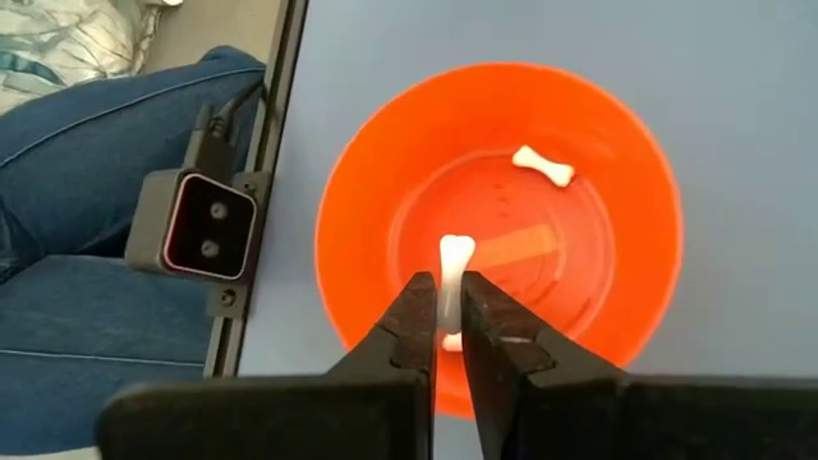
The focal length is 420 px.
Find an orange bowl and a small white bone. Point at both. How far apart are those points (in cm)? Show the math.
Orange bowl: at (578, 251), depth ~ 16.1 cm
Small white bone: at (527, 159), depth ~ 17.1 cm
Difference in the image plane ~ 4.1 cm
Depth difference = 17.1 - 16.1 = 1.0 cm
Total distance = sqrt(difference in the image plane**2 + depth difference**2) = sqrt(4.1**2 + 1.0**2) = 4.2 cm
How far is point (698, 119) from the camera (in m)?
0.161
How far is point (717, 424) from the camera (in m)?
0.036
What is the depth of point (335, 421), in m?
0.036
